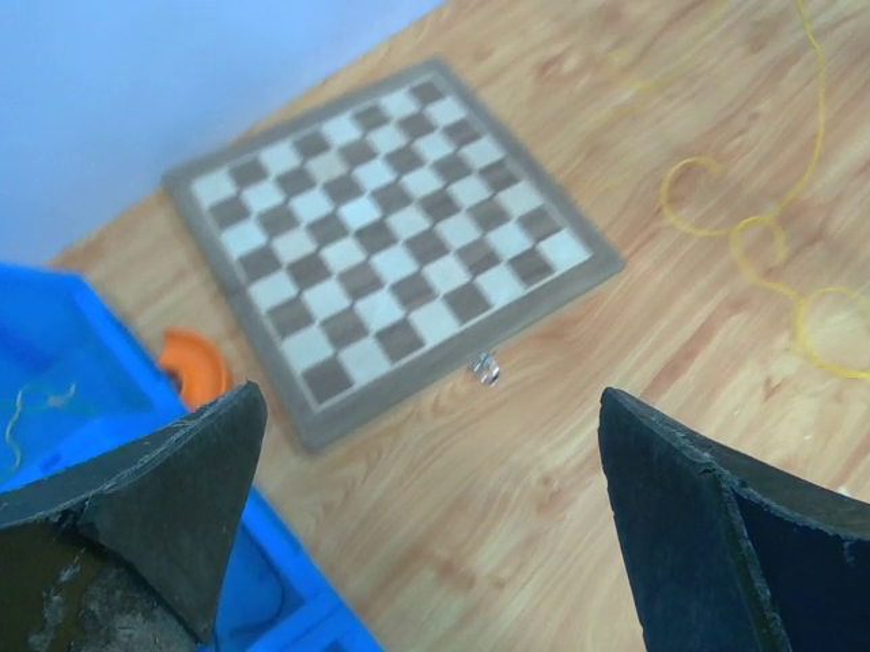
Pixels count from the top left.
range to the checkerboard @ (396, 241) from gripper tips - 346 millimetres.
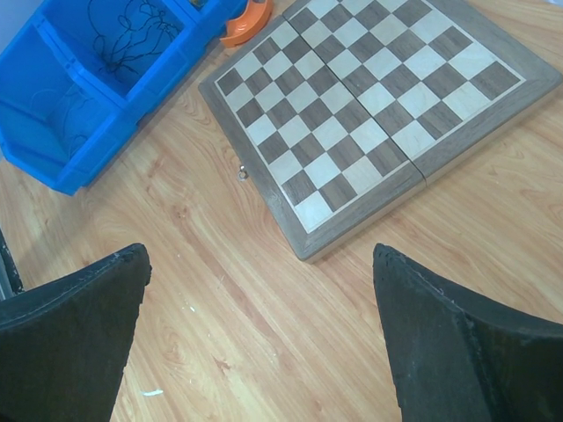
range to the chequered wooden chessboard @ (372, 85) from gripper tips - 310 millimetres.
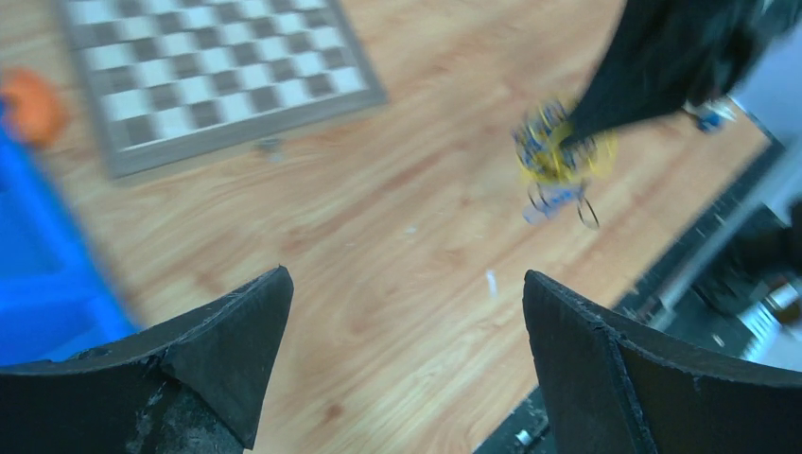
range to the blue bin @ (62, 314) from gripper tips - 299 millimetres.
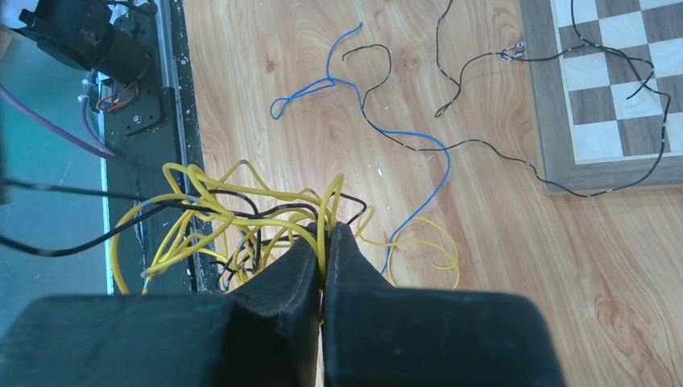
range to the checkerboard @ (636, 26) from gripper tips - 326 millimetres.
